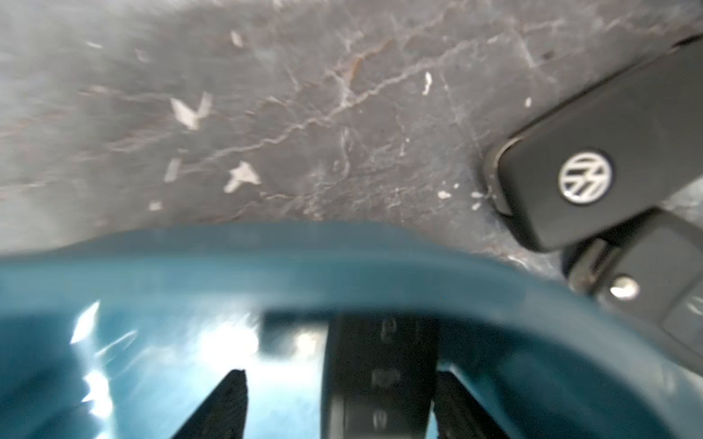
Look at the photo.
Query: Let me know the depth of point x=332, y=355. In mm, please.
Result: 89
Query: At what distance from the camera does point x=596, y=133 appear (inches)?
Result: 3.0
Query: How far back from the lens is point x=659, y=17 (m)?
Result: 0.084
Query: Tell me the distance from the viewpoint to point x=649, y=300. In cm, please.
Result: 8.8
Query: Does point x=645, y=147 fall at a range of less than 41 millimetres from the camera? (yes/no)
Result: no
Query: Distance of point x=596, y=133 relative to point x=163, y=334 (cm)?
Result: 14.1
